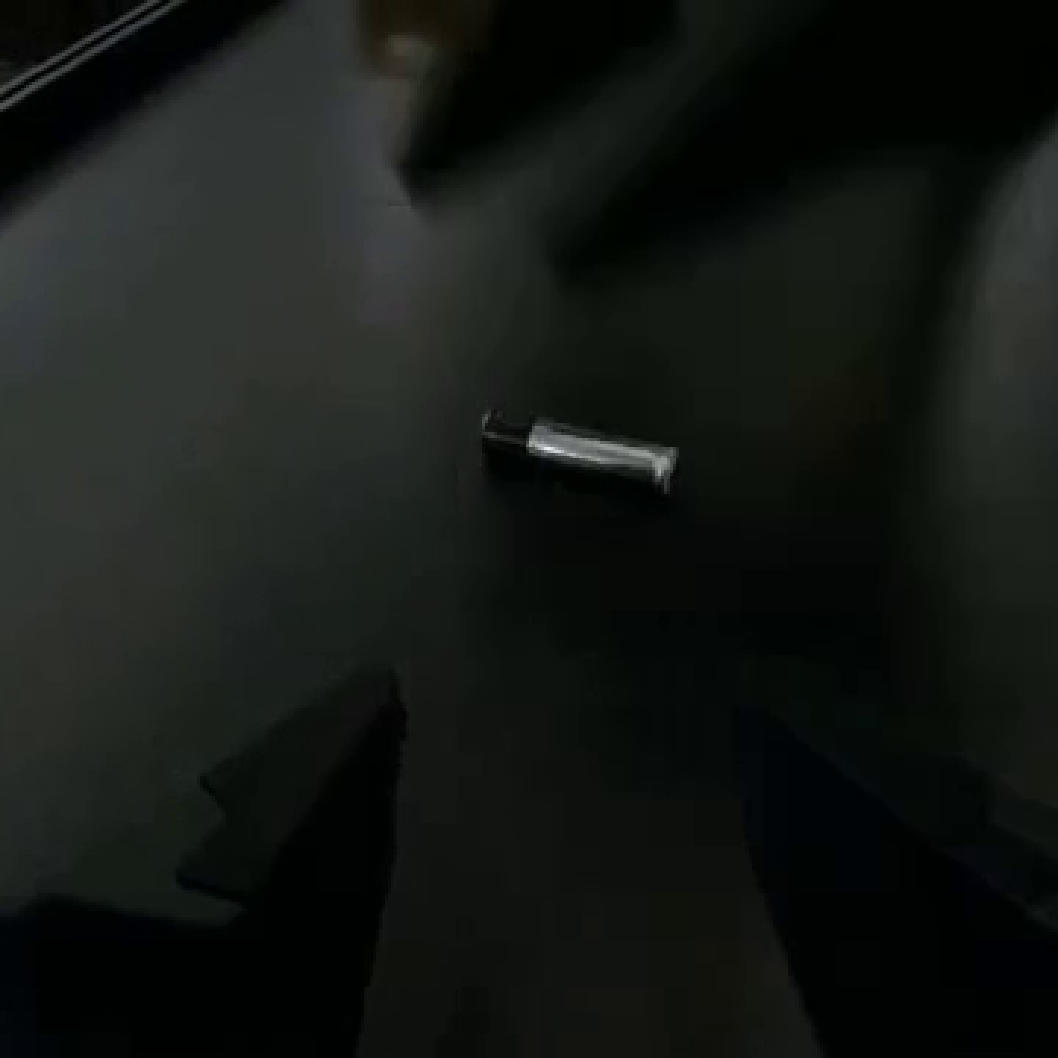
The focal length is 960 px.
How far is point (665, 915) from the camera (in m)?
0.147
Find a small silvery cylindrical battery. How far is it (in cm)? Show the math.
Location: (548, 442)
Endpoints: (484, 429), (674, 471)
Size in pixels = sqrt((674 - 484)**2 + (471 - 429)**2) = 195 px
Real size ~ 4.4 cm
Depth = focal length * real size / size in pixels = 960 * 4.4 / 195 = 21.7 cm
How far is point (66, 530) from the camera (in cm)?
22.2
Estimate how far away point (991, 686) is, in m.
0.169
